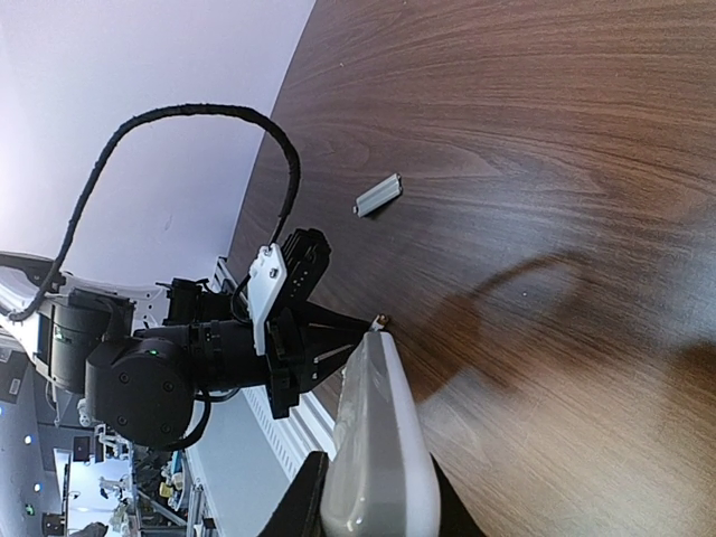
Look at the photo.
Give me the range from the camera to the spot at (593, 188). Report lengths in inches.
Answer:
7.8in from the camera.
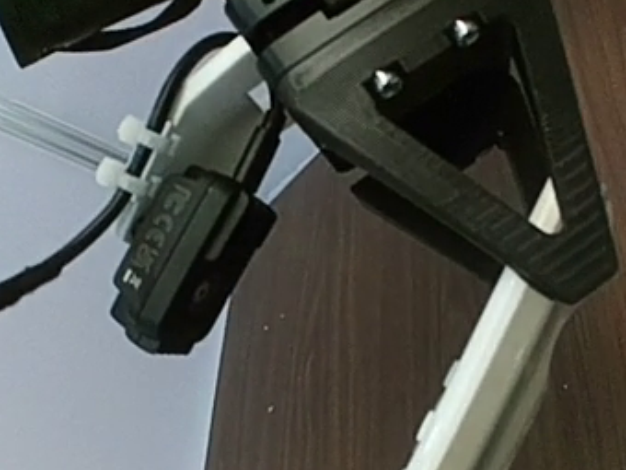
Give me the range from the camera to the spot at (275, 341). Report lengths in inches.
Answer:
25.6in from the camera.
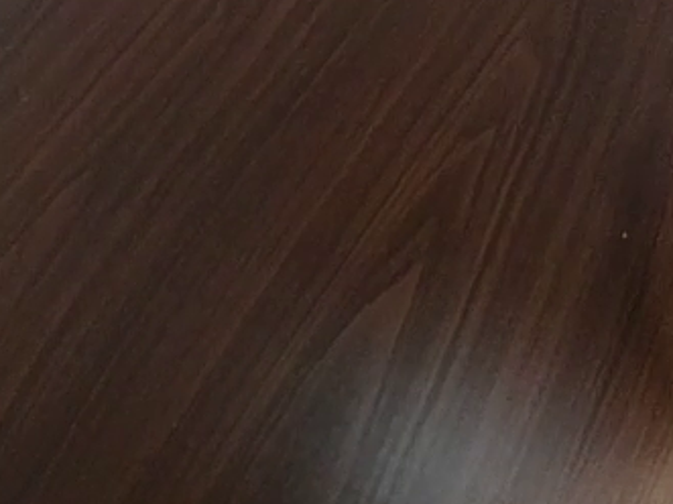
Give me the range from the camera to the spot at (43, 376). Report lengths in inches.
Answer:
11.7in from the camera.
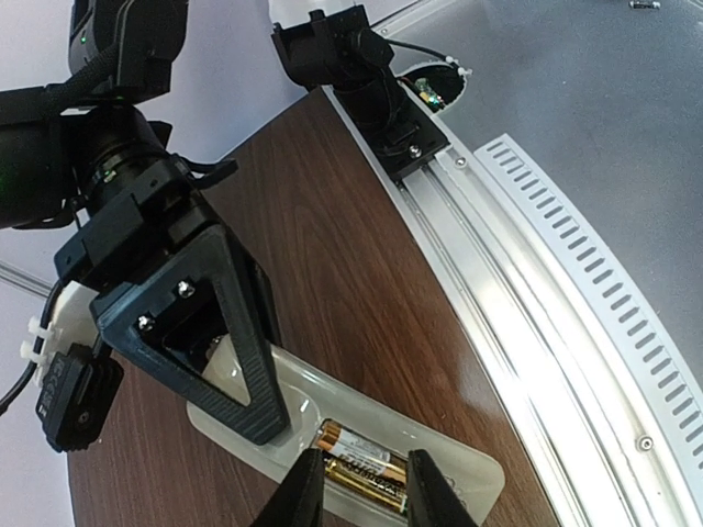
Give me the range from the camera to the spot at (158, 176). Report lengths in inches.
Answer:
4.6in from the camera.
